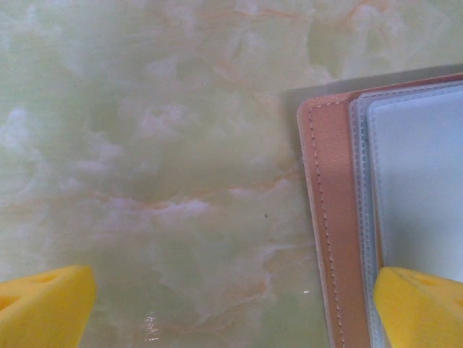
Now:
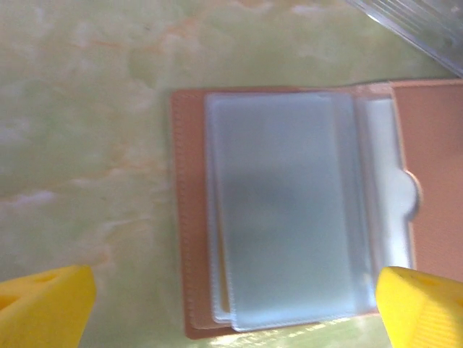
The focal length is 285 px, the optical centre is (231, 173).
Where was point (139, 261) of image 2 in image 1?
[303, 295]
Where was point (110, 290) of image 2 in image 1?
[266, 325]
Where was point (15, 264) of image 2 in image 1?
[159, 283]
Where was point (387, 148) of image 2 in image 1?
out of view
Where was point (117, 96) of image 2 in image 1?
[292, 85]
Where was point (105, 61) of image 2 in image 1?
[279, 38]
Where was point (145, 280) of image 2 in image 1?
[307, 318]
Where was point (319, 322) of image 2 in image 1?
out of view
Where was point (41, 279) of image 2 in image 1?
on the gripper
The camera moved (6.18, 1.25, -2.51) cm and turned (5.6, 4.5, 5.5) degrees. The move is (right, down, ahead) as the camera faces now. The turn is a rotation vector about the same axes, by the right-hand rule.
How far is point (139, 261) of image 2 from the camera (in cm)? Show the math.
Match in image 1: (303, 295)
Lens distortion: small
Corrected for the turn = (303, 295) rotated by (-5.6, -4.5, -5.5) degrees = (295, 320)
Disparity in x = 295 - 139 = 156 px
Pixels from centre = 295 - 231 = 64 px
Depth = (focal length * move right - pixels from centre * move ahead) / disparity = (285 * 6.18 - 64 * (-2.51)) / 156 = (1761.3 - (-160.64)) / 156 = 1921.94 / 156 = 12.3 cm
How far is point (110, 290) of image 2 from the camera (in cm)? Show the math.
Match in image 1: (266, 325)
Lens distortion: small
Corrected for the turn = (266, 325) rotated by (-5.6, -4.5, -5.5) degrees = (261, 358)
Disparity in x = 261 - 110 = 151 px
Pixels from centre = 261 - 231 = 30 px
Depth = (focal length * move right - pixels from centre * move ahead) / disparity = (285 * 6.18 - 30 * (-2.51)) / 151 = (1761.3 - (-75.3)) / 151 = 1836.6 / 151 = 12.2 cm
